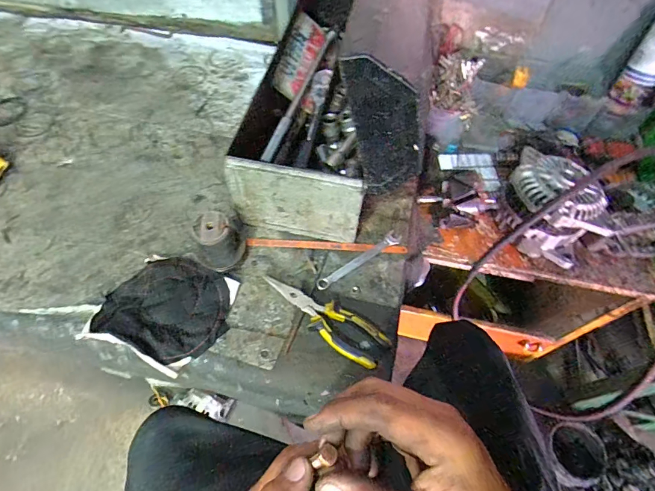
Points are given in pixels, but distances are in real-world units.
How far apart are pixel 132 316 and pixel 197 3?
0.681 metres

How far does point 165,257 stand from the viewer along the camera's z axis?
0.573 metres

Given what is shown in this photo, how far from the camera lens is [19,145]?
2.289ft

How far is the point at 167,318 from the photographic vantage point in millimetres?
512

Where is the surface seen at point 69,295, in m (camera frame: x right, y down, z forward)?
(-0.374, 0.072, 0.547)

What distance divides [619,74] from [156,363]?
0.986 meters

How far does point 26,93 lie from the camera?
2.531 feet

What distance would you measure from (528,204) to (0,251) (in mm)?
831

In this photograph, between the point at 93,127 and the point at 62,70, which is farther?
the point at 62,70

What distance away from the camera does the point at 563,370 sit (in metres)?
1.047

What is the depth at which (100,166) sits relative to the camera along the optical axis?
0.671 m

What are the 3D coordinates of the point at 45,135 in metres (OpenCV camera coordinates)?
(-0.529, -0.206, 0.708)

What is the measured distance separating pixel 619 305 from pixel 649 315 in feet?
0.185

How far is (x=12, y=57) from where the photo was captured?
0.838 metres

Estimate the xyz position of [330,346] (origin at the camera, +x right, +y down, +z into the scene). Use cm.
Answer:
(0.4, 13.4, 50.3)

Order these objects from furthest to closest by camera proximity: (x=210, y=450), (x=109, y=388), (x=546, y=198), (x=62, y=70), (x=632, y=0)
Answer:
(x=109, y=388), (x=62, y=70), (x=632, y=0), (x=546, y=198), (x=210, y=450)

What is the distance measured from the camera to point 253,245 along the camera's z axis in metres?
0.589

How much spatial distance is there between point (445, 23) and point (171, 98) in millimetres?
594

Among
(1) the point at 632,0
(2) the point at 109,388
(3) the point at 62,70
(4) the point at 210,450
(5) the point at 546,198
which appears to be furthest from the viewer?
(2) the point at 109,388

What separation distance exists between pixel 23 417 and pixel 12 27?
0.967 meters

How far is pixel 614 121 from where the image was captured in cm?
80.0

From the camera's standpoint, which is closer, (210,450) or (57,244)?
(210,450)

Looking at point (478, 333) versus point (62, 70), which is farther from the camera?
point (62, 70)
